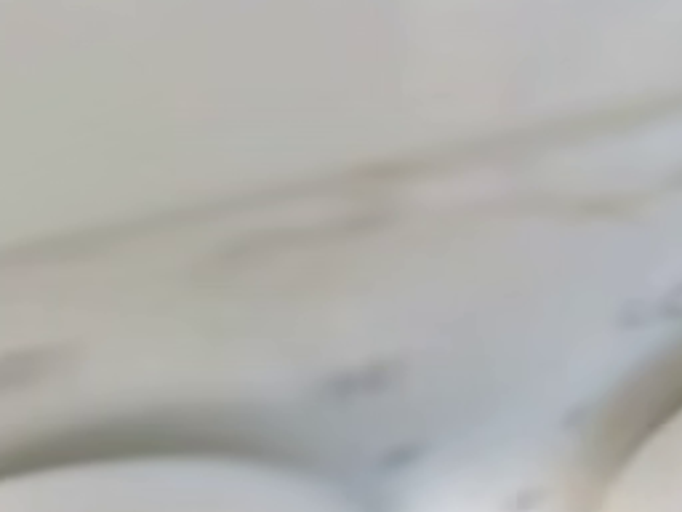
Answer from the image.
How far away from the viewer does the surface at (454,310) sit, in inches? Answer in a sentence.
The surface at (454,310) has a depth from the camera of 3.8in.
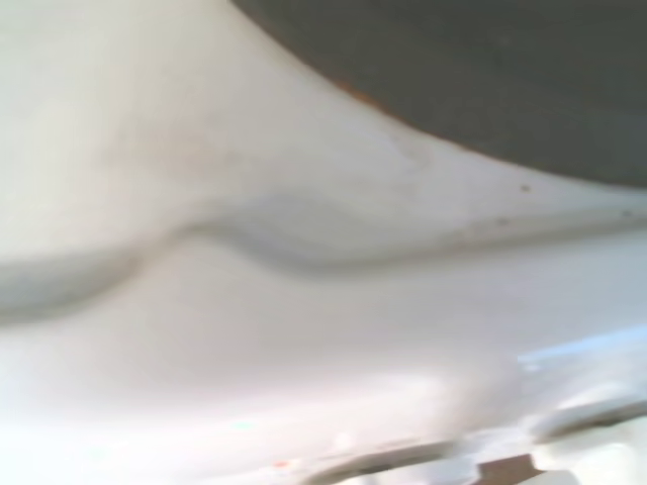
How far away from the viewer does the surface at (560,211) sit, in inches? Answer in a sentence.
The surface at (560,211) has a depth from the camera of 4.8in.
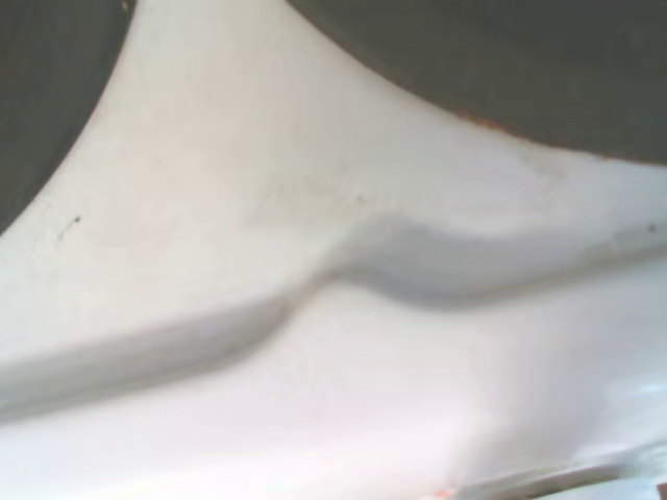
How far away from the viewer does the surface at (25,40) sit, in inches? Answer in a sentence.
The surface at (25,40) has a depth from the camera of 4.9in.
